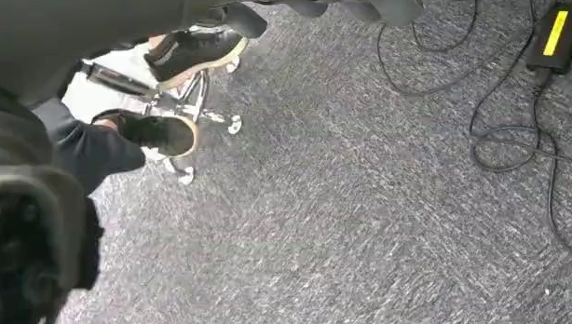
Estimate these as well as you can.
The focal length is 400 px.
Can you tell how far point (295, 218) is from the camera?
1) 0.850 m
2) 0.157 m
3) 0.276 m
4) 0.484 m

1

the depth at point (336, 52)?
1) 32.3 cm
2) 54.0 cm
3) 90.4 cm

3

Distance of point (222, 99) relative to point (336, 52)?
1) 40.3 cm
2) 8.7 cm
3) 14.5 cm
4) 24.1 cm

1

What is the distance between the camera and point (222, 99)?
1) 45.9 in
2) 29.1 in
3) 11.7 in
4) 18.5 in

1

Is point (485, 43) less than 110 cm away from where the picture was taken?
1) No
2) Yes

2

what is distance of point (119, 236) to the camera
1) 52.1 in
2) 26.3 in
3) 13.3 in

1

